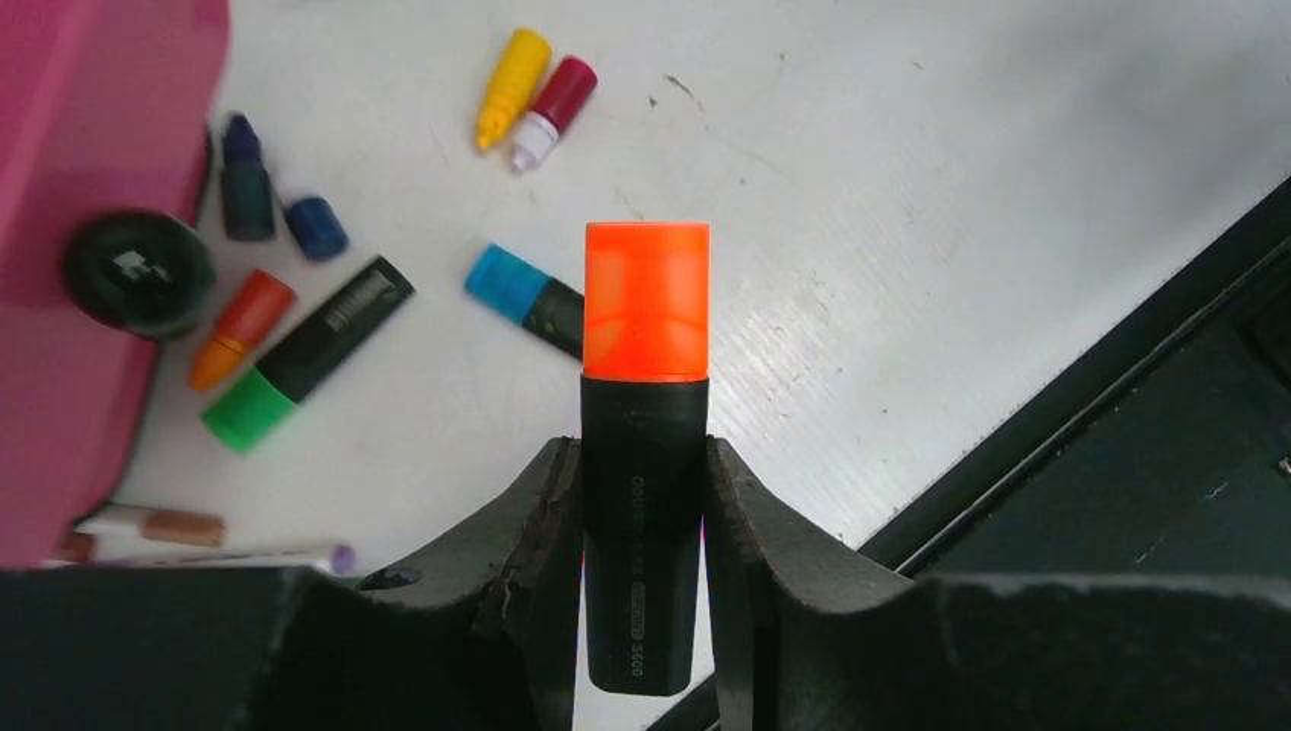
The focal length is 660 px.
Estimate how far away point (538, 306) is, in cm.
30.0
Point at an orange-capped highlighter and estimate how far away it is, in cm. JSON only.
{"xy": [262, 300], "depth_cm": 29.3}
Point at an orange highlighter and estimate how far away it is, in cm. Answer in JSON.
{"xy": [647, 258], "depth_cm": 12.3}
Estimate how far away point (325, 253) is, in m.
0.304
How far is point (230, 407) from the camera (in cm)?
28.4
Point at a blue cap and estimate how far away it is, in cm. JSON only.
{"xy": [504, 280], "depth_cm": 30.2}
